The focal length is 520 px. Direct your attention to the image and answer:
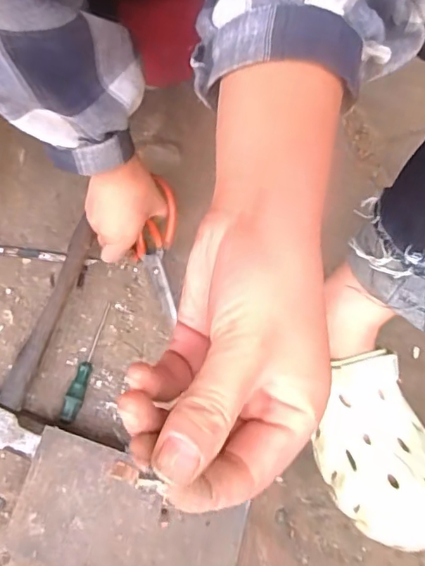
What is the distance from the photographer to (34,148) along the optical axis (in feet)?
2.203

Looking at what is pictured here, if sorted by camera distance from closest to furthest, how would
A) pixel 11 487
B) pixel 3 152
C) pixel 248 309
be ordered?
pixel 248 309
pixel 11 487
pixel 3 152

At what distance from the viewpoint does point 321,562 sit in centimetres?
60.7

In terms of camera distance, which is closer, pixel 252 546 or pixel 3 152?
pixel 252 546

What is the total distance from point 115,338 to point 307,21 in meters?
0.456

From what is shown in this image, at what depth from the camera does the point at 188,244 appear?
67.8 cm

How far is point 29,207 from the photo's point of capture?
65.8cm

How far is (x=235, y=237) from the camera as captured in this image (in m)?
0.229

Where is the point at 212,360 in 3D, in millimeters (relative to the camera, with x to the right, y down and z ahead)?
(-1, 28, 208)

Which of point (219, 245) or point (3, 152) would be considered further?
point (3, 152)

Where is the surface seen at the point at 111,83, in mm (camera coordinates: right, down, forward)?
(-86, -170, 415)

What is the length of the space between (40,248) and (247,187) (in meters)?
0.471

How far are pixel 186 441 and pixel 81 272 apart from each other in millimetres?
478

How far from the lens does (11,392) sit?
0.579 metres

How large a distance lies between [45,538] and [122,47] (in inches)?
18.29

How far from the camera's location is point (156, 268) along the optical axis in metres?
0.633

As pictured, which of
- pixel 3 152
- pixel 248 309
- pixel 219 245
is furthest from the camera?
pixel 3 152

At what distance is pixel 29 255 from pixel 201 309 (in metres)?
0.459

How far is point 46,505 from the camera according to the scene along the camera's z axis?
53.9 centimetres

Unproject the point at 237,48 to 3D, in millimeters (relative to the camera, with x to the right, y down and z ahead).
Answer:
(14, -132, 276)

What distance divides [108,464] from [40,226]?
0.973 ft

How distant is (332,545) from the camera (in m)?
0.613
